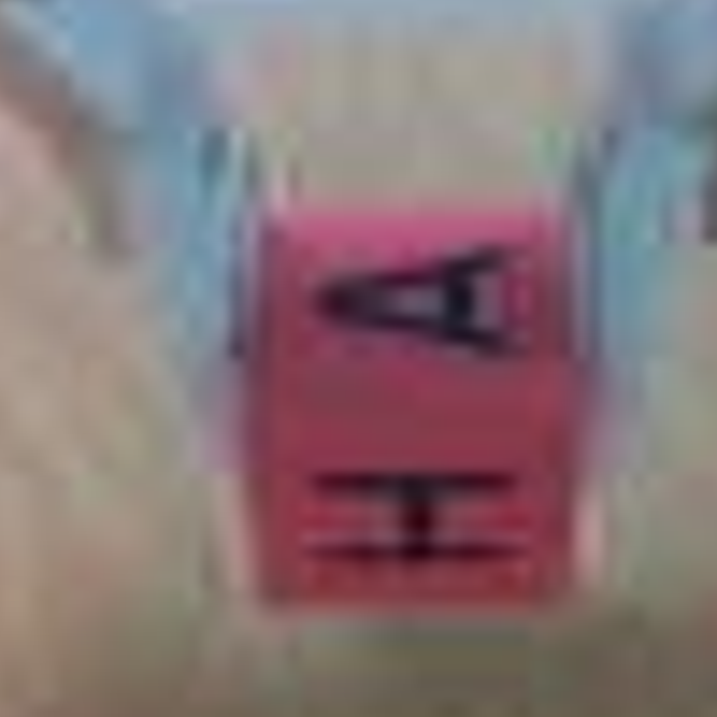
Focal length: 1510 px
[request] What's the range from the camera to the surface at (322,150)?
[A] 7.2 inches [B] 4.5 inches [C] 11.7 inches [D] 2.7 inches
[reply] [C] 11.7 inches
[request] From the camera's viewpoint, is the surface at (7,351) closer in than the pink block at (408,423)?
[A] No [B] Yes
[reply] [A] No
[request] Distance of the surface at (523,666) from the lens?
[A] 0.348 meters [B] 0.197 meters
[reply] [B] 0.197 meters
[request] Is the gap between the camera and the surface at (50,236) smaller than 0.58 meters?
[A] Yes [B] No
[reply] [A] Yes
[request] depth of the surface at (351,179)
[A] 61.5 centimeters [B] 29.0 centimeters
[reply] [B] 29.0 centimeters
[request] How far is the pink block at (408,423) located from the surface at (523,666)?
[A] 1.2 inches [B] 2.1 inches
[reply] [B] 2.1 inches
